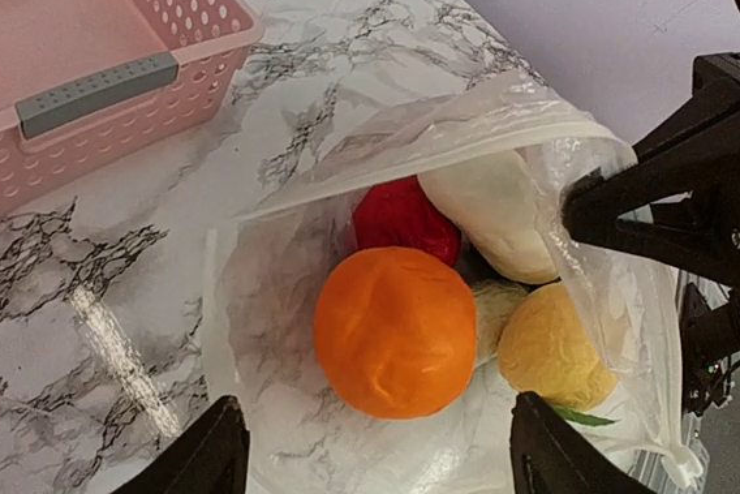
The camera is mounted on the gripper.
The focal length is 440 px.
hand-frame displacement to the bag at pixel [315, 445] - left: 32 millimeters, down: 119 millimeters, forward: 66 millimeters
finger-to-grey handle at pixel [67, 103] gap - 165 millimeters
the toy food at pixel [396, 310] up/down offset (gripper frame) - down: 26 millimeters
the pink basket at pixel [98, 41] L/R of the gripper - left
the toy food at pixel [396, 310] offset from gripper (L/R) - right: 8 millimeters
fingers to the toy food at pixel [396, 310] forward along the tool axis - 70 millimeters
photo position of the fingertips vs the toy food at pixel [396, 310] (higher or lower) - lower
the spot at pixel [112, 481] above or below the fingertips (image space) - below
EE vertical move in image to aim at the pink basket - up
